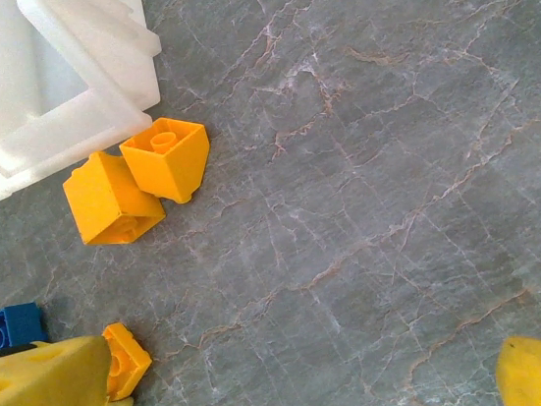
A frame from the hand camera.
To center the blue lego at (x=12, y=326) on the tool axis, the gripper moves 0.185 metres to the left and 0.098 metres down.
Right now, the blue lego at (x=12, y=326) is 0.239 metres from the gripper tips.
